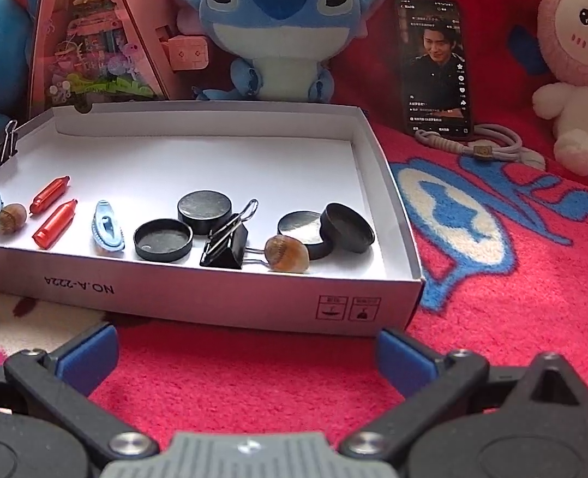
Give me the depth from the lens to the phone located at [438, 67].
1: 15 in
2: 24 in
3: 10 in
1
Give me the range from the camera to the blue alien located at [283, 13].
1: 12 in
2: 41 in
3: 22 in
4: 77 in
1
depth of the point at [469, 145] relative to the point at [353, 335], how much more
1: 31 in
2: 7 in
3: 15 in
2
